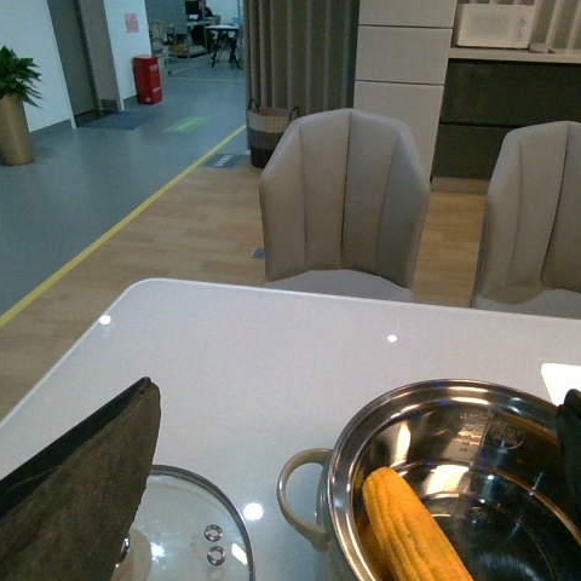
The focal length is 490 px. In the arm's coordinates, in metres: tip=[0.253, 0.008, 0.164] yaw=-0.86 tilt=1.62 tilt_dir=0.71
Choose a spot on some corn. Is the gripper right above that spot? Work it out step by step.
Corn: pixel (410, 527)
Spot straight below the gripper: below the image
Offset right in the image ≈ 0.065 m
Offset up in the image ≈ 0.141 m
Image right, in the arm's axes = (cos(yaw), sin(yaw)) = (cos(-0.86), sin(-0.86)) = (0.652, -0.758)
Image up, in the arm's axes = (-sin(yaw), cos(yaw)) = (0.758, 0.652)
Move = offset right × image right + offset up × image up = 0.065 × (0.652, -0.758) + 0.141 × (0.758, 0.652) = (0.149, 0.043) m
New position = tip + move = (0.253, 0.008) + (0.149, 0.043) = (0.402, 0.051) m
Distance to move = √(0.149² + 0.043²) = 0.155 m
Lined up (within 0.02 m)? 0.155 ≥ 0.02, so no
